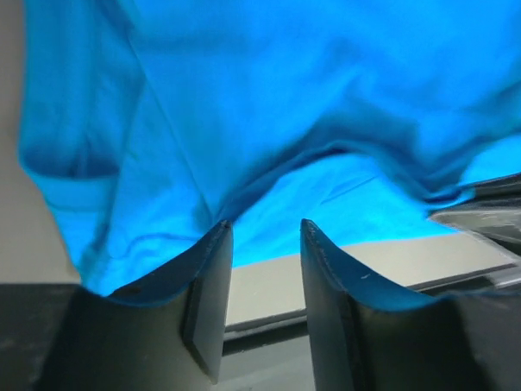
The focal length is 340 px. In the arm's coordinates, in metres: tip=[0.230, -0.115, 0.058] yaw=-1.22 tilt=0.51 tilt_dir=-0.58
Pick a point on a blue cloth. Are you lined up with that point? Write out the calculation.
Blue cloth: at (263, 104)
Spot straight below the gripper: (243, 196)
Gap right in the picture ≈ 0.013 m
Gap up in the picture ≈ 0.045 m
Picture right, in the arm's axes = (cos(yaw), sin(yaw)) = (cos(-1.22), sin(-1.22)) = (0.344, -0.939)
Picture up, in the arm's axes = (-sin(yaw), cos(yaw)) = (0.939, 0.344)
Move = gap right × picture right + gap up × picture up = 0.013 × (0.344, -0.939) + 0.045 × (0.939, 0.344) = (0.047, 0.003) m
Goal = tip + move = (0.230, -0.115) + (0.047, 0.003) = (0.277, -0.112) m
Length of the move = √(0.047² + 0.003²) = 0.047 m
Lined up (within 0.02 m)? 0.047 ≥ 0.02, so no
